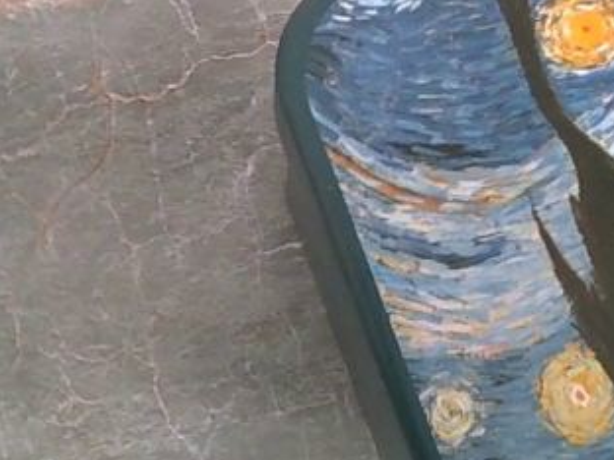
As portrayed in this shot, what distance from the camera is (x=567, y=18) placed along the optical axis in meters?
0.099

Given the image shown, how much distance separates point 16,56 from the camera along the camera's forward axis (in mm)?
173

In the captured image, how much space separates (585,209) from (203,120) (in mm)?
98

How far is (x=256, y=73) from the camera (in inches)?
6.88

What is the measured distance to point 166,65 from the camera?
17.4 cm

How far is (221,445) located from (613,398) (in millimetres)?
92

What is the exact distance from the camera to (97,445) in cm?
16.0

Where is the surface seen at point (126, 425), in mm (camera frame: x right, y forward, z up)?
(-37, 161, -41)

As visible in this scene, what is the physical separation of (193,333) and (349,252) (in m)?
0.080

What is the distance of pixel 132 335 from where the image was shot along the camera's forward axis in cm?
16.4

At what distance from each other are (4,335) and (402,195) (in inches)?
4.12

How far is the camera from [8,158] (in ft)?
0.554

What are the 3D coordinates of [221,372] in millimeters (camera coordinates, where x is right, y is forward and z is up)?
(-18, 164, -30)

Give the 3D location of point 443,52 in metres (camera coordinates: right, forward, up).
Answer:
(0.017, 0.098, 0.022)

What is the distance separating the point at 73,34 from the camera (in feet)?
0.572

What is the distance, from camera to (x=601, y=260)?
0.095 m

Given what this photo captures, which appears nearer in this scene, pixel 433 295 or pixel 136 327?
pixel 433 295

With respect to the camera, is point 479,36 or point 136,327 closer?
point 479,36

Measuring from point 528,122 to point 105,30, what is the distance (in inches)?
4.36

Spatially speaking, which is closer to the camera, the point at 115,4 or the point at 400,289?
the point at 400,289
